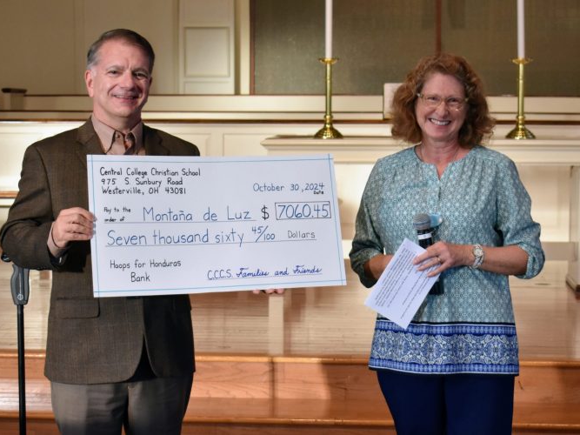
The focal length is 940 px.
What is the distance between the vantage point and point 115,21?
1005 cm

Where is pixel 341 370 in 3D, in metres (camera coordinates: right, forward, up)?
(0.19, 3.58, -0.58)

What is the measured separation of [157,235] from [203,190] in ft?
0.47

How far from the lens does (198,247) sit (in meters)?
2.09

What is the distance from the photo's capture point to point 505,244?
7.10 feet

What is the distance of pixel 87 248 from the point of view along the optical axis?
203cm

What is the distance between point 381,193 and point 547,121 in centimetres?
495

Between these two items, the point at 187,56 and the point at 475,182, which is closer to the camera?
the point at 475,182

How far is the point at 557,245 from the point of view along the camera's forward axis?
5200 mm

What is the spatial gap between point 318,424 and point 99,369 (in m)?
1.50

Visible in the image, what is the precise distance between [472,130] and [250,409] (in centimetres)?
164

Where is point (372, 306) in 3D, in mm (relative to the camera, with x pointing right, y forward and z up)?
(185, 2114, -200)

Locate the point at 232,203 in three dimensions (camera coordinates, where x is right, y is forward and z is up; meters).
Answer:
(-0.13, 2.13, 0.03)

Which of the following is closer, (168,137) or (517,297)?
(168,137)

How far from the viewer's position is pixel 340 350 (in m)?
3.78

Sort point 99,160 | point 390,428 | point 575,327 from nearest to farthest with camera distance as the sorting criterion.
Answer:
point 99,160 → point 390,428 → point 575,327

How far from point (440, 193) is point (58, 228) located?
33.9 inches

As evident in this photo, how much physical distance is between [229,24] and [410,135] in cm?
781

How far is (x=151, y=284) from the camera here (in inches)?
79.1

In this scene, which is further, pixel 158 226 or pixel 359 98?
pixel 359 98

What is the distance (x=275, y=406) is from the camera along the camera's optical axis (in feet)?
11.4

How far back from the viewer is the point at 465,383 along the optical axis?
214 cm

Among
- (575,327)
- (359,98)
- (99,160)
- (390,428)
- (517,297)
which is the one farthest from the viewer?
(359,98)
